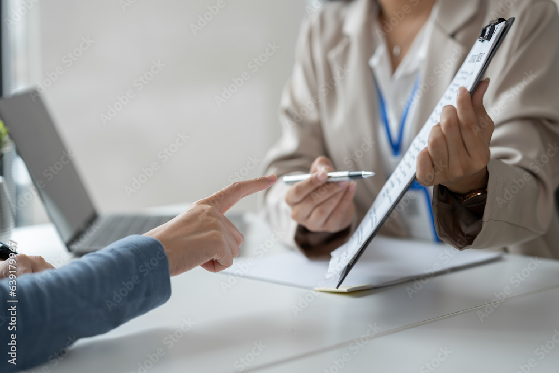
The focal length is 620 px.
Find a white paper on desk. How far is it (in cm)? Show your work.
Position in the image: (368, 267)
Edge pixels: (223, 272), (500, 254)
Size in pixels = sqrt((500 - 223)^2 + (272 - 254)^2) = 278 px
Physical size ≈ 31.6 cm
Distance from the camera = focal length * physical size / size in pixels = 620 * 31.6 / 278 = 70.5 cm
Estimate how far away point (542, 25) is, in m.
0.78
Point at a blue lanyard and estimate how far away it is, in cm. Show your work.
Position in the image: (398, 145)
Edge pixels: (377, 86), (435, 240)
Size in pixels = sqrt((435 - 377)^2 + (240 - 86)^2) = 165 px
Physical size ≈ 23.8 cm
Distance from the camera = focal length * physical size / size in pixels = 620 * 23.8 / 165 = 89.4 cm
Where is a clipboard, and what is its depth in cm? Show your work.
Position in the image: (418, 142)
Edge pixels: (331, 277), (512, 17)
Size in pixels = sqrt((512 - 331)^2 + (277 - 17)^2) = 317 px
Physical size ≈ 29.2 cm
Distance from the camera = focal length * physical size / size in pixels = 620 * 29.2 / 317 = 57.1 cm
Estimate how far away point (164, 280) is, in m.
0.53
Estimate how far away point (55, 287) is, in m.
0.49
